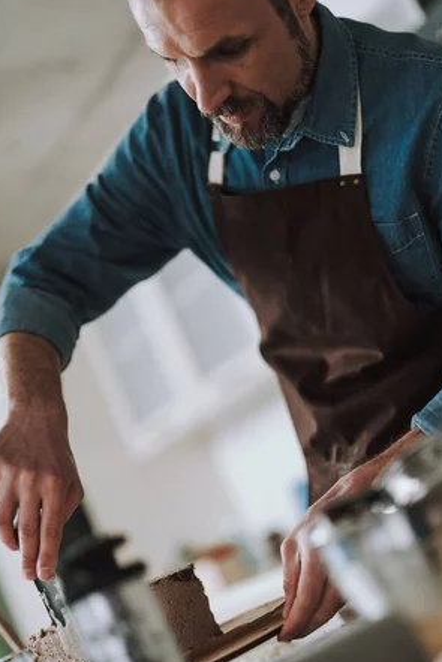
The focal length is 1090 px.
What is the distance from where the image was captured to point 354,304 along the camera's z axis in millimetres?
1508

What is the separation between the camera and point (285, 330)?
159 centimetres

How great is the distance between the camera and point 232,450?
18.5ft

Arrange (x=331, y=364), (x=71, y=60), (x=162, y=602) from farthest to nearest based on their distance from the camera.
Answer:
(x=71, y=60), (x=331, y=364), (x=162, y=602)

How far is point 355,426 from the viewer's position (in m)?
1.54

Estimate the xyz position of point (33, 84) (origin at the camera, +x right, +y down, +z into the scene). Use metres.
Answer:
(-0.73, -0.96, 4.26)

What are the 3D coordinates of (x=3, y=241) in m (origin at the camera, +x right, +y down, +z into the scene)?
(-1.15, -0.47, 5.81)

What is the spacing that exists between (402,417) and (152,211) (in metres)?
0.54

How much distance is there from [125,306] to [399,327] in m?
3.86

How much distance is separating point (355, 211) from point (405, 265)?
10cm

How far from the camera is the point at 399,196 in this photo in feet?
4.64

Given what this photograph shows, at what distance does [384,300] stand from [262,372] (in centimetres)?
303

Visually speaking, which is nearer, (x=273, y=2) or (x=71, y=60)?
(x=273, y=2)

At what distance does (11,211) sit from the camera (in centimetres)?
544

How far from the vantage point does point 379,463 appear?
1.13 m

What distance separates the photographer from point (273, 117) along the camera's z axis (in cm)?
142

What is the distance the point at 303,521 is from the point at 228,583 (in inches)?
136

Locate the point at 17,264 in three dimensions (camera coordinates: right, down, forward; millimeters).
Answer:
(-330, -108, 1772)

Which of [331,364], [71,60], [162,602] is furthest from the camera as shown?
[71,60]

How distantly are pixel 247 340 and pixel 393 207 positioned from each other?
311 centimetres

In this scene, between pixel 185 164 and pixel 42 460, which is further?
pixel 185 164

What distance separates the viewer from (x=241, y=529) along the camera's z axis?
549cm

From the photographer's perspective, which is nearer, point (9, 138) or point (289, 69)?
point (289, 69)
